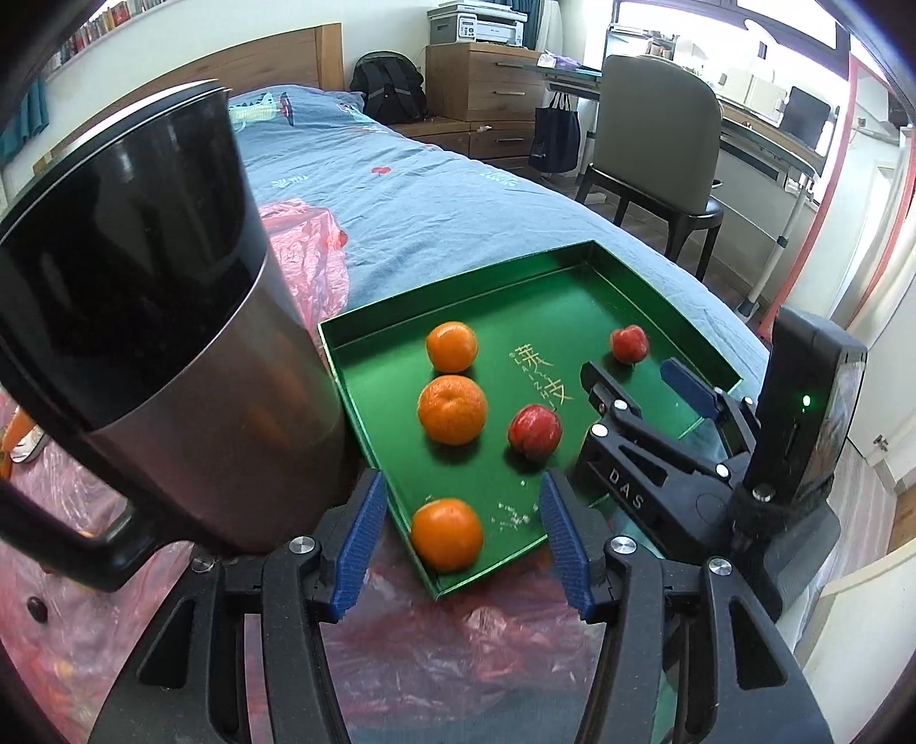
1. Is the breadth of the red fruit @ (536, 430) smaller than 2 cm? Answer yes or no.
No.
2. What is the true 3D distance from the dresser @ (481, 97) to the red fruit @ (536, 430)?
Somewhere around 167.1 cm.
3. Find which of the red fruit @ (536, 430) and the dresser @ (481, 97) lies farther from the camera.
The dresser, it's more distant.
